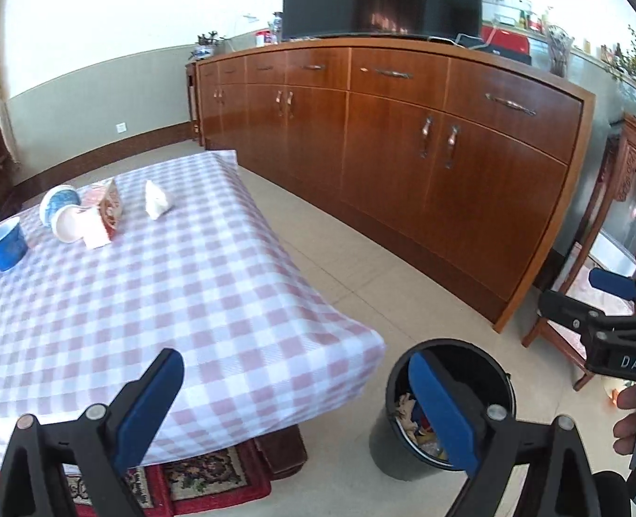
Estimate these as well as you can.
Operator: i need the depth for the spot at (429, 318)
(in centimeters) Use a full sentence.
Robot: In this image, the depth of the spot at (429, 318) is roughly 82.7 cm.
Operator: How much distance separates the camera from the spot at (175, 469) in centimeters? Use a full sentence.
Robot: In camera coordinates, the spot at (175, 469) has a depth of 35.4 cm.
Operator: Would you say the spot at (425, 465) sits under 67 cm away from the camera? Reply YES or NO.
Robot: YES
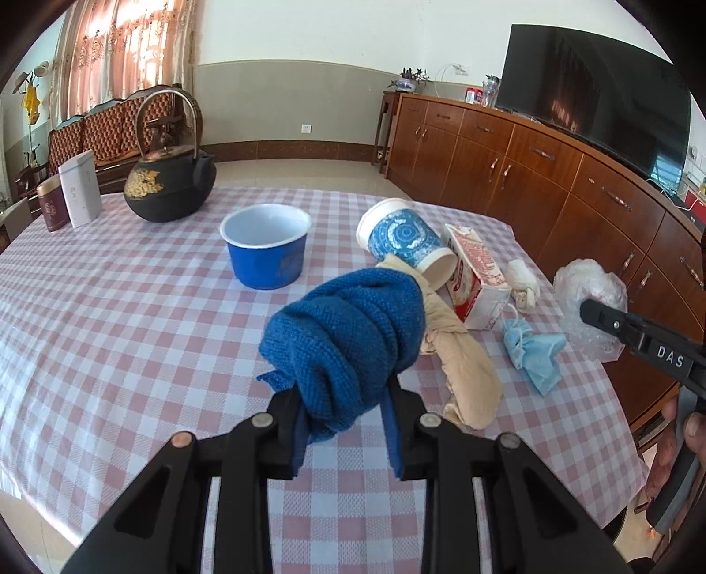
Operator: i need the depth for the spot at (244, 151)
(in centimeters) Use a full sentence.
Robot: In this image, the depth of the spot at (244, 151) is roughly 206.1 cm.
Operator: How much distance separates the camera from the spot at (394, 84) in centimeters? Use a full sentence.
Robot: In camera coordinates, the spot at (394, 84) has a depth of 183.1 cm.
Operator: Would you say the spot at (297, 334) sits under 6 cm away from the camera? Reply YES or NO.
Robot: NO
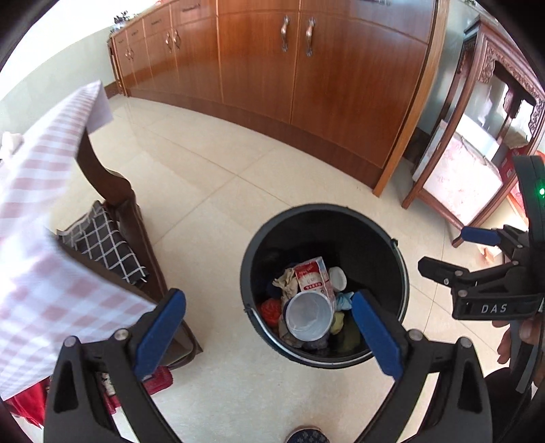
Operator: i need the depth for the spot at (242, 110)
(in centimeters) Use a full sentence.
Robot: In this image, the depth of the spot at (242, 110) is roughly 81.9 cm.
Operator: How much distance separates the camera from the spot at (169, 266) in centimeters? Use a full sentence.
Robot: In camera coordinates, the spot at (169, 266) has a depth of 51.5 cm.
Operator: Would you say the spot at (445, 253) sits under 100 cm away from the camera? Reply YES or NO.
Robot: YES
